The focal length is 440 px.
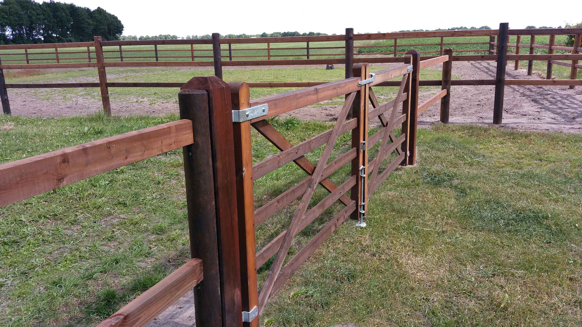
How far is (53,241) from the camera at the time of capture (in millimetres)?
4027

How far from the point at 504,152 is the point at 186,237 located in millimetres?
5102

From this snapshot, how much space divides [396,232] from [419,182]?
155 cm

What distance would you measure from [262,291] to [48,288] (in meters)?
1.68

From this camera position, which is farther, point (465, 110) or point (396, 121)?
point (465, 110)

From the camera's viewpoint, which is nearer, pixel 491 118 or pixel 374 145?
pixel 374 145

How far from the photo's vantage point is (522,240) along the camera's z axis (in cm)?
393

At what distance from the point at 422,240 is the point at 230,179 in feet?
8.13

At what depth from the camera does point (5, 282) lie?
3.33 meters

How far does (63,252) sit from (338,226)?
2496 mm

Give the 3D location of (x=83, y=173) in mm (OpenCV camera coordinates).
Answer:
(-696, 32, 1469)

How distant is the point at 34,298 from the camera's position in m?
3.08

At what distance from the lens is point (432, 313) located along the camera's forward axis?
293cm

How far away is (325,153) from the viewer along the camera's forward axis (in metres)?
3.37

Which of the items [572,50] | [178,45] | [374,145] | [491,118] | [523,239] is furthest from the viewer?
[178,45]

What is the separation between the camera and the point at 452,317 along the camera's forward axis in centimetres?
289

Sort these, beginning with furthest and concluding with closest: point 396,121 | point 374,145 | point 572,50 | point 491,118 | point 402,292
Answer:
point 572,50 → point 491,118 → point 374,145 → point 396,121 → point 402,292

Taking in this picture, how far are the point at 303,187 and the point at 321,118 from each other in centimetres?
622

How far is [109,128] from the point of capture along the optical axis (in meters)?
7.95

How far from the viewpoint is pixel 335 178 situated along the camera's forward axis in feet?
18.5

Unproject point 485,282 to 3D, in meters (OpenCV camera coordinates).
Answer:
(1.46, 0.90, 3.28)

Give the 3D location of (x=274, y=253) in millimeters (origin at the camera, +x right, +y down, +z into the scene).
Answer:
(-119, 657, 3178)

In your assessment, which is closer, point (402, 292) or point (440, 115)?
point (402, 292)
